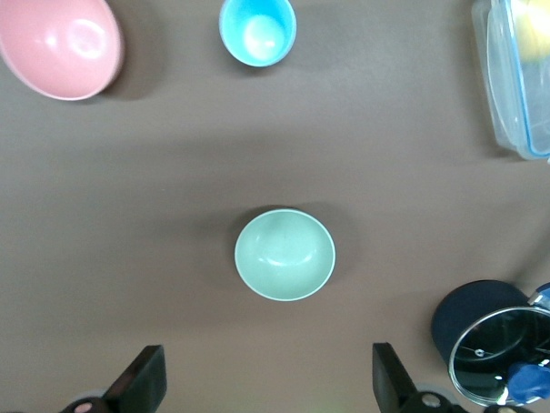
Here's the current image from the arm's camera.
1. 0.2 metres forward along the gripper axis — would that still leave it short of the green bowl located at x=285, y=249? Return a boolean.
True
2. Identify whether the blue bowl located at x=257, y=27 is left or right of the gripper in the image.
I'm going with left.
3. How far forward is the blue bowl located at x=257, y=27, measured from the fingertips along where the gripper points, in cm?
About 28 centimetres along the axis.
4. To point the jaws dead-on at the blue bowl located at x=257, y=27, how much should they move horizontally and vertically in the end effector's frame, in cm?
You'd move 3 centimetres to the left and 26 centimetres up.
